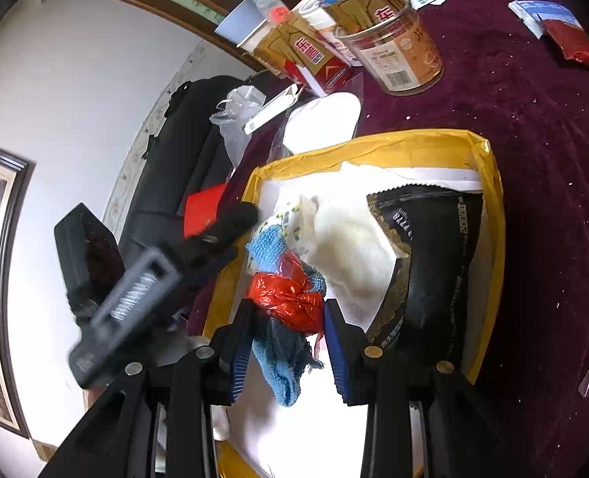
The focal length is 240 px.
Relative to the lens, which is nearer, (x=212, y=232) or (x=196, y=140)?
(x=212, y=232)

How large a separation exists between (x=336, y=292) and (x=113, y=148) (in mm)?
1409

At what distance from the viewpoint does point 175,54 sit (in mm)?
1068

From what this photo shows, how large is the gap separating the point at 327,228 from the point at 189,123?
1186 millimetres

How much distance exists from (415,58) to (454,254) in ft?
0.564

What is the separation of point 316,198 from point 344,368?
0.154m

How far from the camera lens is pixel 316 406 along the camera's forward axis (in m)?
0.156

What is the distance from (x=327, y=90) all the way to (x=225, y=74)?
1.441 m

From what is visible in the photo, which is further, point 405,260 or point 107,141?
point 107,141

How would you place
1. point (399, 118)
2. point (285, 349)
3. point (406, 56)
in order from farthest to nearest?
point (399, 118) → point (406, 56) → point (285, 349)

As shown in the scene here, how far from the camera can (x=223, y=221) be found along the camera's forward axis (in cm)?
13.5

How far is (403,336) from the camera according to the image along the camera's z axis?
10.8cm

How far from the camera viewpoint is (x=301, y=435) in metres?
0.153

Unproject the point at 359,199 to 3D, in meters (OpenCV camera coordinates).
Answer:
(0.047, -0.028, 0.170)

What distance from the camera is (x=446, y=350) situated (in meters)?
0.094

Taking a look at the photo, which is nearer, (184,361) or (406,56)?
(184,361)

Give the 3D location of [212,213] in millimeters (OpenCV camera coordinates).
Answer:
(-270, -86, 772)

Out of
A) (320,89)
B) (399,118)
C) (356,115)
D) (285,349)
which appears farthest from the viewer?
(320,89)

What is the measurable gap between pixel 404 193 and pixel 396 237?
2.6cm

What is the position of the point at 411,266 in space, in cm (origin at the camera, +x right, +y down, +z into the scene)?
(6.1, 1.4, 11.6)

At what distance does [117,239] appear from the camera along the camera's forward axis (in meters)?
1.053

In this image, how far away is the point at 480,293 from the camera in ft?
0.339

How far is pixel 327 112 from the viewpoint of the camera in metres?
0.263
